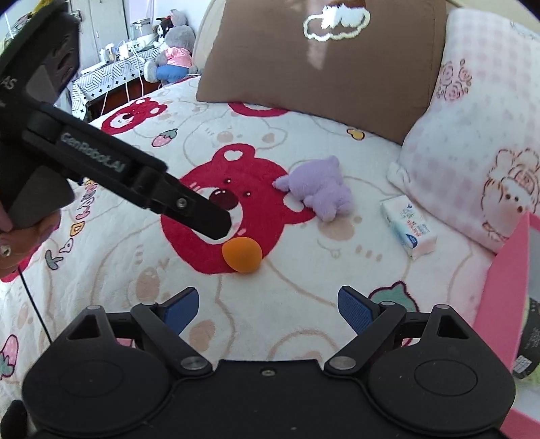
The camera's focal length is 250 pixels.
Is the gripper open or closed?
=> It is open.
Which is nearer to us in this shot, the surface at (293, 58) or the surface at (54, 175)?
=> The surface at (54, 175).
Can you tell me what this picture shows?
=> A black robot gripper is over a bed with a cartoon-print cover, where a small orange ball, a purple star-shaped plush and a small white and teal packet lie near some pillows.
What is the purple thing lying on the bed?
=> It is a star-shaped plush toy.
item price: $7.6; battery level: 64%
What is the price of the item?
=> The item costs $7.6.
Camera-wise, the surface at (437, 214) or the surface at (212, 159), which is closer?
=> The surface at (437, 214).
